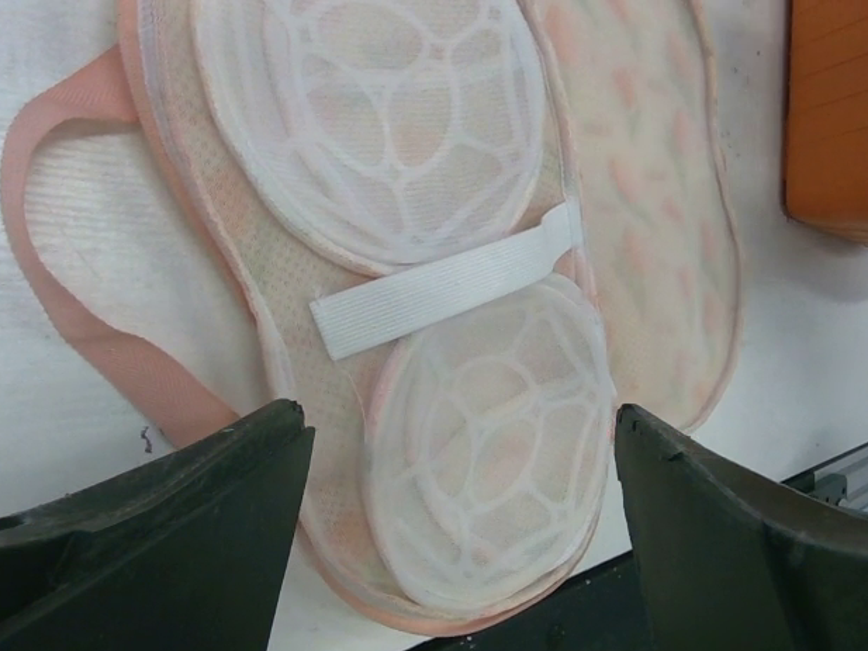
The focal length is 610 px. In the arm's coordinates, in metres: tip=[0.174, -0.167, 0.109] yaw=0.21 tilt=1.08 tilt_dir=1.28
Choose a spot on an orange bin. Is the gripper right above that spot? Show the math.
Orange bin: at (861, 41)
Going straight down, the gripper lands at: (287, 389)
Offset right in the picture ~ 0.384 m
Offset up in the picture ~ 0.229 m
Picture right, in the arm's axes = (cos(yaw), sin(yaw)) = (cos(0.21), sin(0.21)) = (0.978, 0.208)
Picture up, in the arm's axes = (-sin(yaw), cos(yaw)) = (-0.208, 0.978)
Move = offset right * picture right + offset up * picture up = 0.384 * (0.978, 0.208) + 0.229 * (-0.208, 0.978) = (0.328, 0.304) m
Target = tip + move = (0.174, -0.167) + (0.328, 0.304) = (0.502, 0.137) m
Length of the move = sqrt(0.328**2 + 0.304**2) = 0.447 m
Lined up (within 0.02 m)? 0.447 >= 0.02, so no
